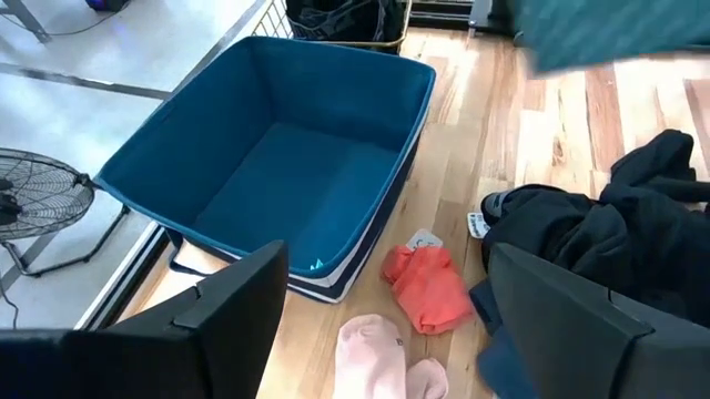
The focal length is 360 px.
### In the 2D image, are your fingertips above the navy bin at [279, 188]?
no

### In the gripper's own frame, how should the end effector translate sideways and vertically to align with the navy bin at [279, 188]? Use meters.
left: 0.122 m and down: 0.099 m

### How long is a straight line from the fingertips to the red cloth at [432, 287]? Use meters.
0.265 m

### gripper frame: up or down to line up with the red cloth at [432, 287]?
down

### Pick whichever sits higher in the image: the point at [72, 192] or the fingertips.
the point at [72, 192]

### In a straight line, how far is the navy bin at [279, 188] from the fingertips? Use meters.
0.416 m

